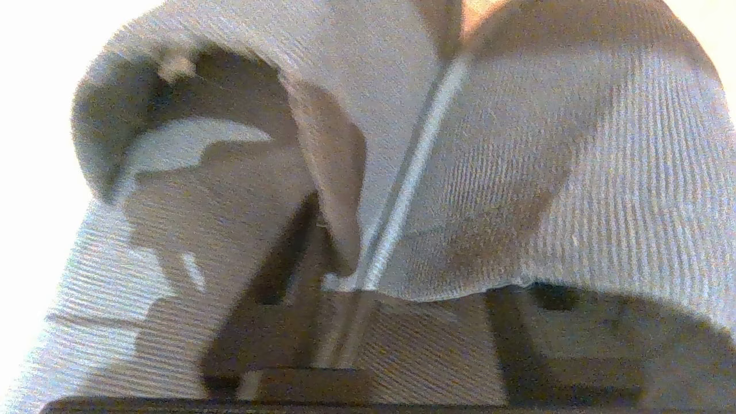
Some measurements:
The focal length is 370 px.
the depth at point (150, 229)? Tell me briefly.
The range from the camera to point (150, 229) is 0.126 m.
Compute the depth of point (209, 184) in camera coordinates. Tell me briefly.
Seen from the camera, point (209, 184) lies at a depth of 0.131 m.
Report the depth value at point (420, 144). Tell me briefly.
From where the picture was taken, point (420, 144) is about 0.142 m away.
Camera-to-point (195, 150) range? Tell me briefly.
Point (195, 150) is at a depth of 0.134 m.
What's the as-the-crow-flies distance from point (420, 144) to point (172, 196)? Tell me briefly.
Going straight from point (420, 144) to point (172, 196) covers 0.091 m.
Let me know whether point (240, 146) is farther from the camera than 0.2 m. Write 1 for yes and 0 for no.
0
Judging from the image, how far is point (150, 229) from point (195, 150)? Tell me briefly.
The distance separating point (150, 229) and point (195, 150) is roughly 0.031 m.
